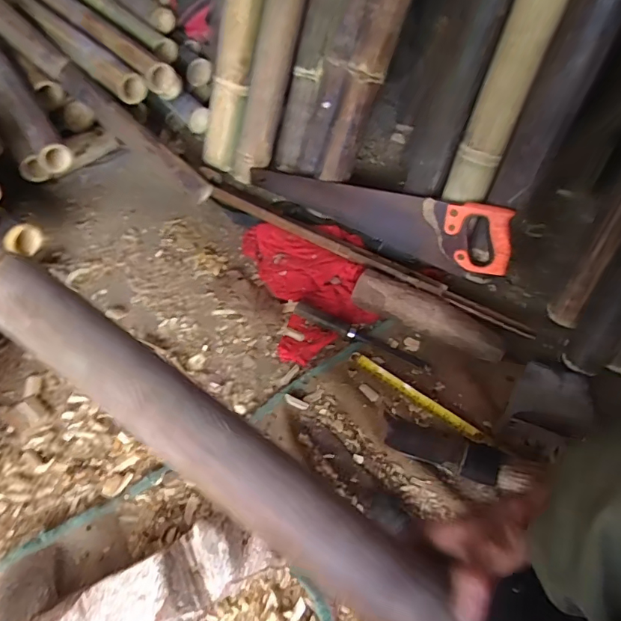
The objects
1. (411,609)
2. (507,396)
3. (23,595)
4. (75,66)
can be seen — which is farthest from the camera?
(75,66)

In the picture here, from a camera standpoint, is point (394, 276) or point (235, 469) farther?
point (394, 276)

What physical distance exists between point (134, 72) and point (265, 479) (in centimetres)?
76.9

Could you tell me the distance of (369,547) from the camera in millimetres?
388

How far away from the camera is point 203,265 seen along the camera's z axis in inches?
33.46

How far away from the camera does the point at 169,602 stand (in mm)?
493

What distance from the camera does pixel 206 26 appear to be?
39.81 inches

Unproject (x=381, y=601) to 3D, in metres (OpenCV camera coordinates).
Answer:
(0.056, 0.232, 0.377)

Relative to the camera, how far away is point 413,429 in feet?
2.231

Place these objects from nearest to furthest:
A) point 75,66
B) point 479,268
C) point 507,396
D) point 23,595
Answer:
point 23,595
point 507,396
point 479,268
point 75,66

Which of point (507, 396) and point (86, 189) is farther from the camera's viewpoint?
point (86, 189)

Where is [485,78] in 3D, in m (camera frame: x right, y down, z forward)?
(0.266, -0.353, 0.719)

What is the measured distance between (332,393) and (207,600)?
0.305m

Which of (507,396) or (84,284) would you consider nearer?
(507,396)

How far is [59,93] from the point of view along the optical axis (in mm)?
924

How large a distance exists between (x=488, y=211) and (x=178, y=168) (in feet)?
1.834

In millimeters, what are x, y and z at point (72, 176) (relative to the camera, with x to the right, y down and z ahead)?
(-476, -268, 949)

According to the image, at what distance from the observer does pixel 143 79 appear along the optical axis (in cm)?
85.7

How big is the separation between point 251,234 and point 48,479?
509mm

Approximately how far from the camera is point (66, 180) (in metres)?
0.949

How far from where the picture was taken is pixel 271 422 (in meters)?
0.665

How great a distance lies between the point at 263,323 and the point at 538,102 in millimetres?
529

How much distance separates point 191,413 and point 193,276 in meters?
0.462
